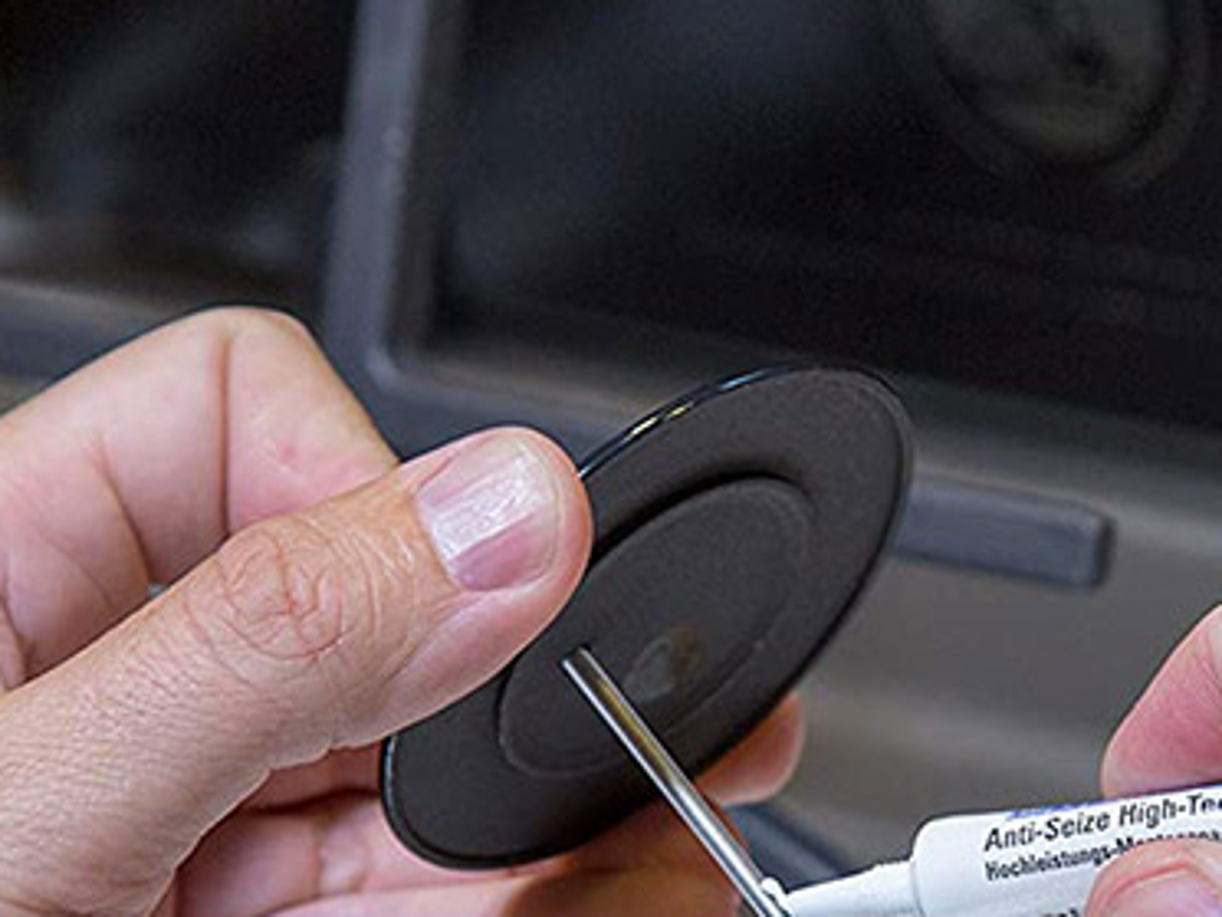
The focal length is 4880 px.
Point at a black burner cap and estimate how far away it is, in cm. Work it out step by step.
Location: (665, 609)
Edges: (435, 859), (882, 386)
Size in the image = √((882 − 435)² + (859 − 386)²) = 651 px
Actual size ≈ 7.2 cm
Distance = focal length × actual size ÷ size in the image = 4880 × 7.2 ÷ 651 = 54.0 cm
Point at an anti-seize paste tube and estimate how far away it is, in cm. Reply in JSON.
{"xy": [1088, 836], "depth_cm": 50.5}
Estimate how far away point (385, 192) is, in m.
0.675
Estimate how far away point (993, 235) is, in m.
0.730
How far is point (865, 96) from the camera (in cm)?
72.6
